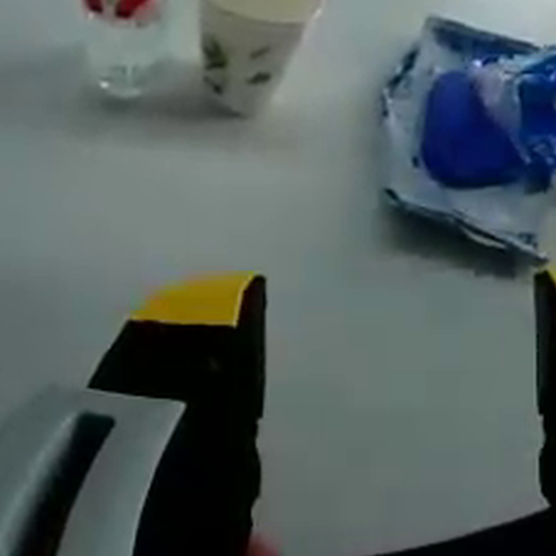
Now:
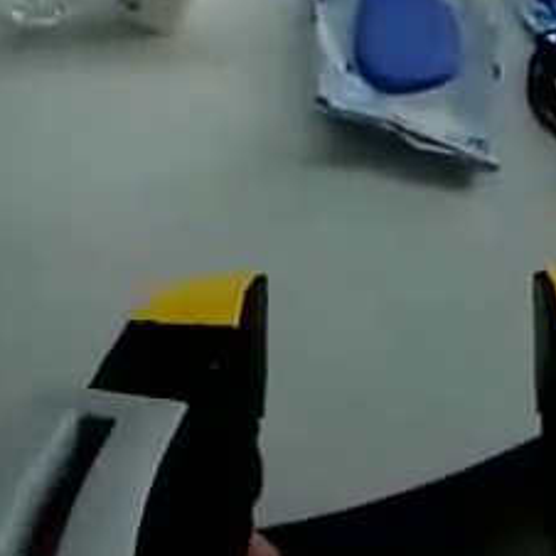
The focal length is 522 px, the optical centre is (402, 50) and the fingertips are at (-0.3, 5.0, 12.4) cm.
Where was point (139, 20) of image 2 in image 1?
[222, 103]
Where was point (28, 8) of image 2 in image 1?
[115, 79]
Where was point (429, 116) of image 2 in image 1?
[486, 211]
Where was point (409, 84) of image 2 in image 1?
[469, 180]
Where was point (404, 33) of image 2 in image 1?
[467, 130]
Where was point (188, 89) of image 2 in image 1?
[264, 172]
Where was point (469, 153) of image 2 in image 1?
[520, 247]
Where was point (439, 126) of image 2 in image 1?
[494, 221]
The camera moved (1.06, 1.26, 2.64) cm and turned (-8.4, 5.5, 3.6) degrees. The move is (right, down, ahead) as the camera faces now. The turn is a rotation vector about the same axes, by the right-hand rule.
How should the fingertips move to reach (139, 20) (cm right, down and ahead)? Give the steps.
Same point in image 1: (222, 103)
Lens distortion: too large to triangulate
Depth by eye ≈ 26.8 cm
Right of the camera ≈ -14.9 cm
Down from the camera ≈ -1.7 cm
Offset = (right, down, depth) - fingertips = (-14.9, -1.7, 26.8) - (-0.3, 5.0, 12.4) = (-14.6, -6.7, 14.4) cm
Between the fingers? no
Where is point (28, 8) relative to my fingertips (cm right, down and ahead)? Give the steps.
Same point in image 1: (115, 79)
Lens distortion: too large to triangulate
Depth by eye ≈ 23.4 cm
Right of the camera ≈ -20.7 cm
Down from the camera ≈ -2.3 cm
Offset = (right, down, depth) - fingertips = (-20.7, -2.3, 23.4) - (-0.3, 5.0, 12.4) = (-20.4, -7.3, 11.0) cm
Between the fingers? no
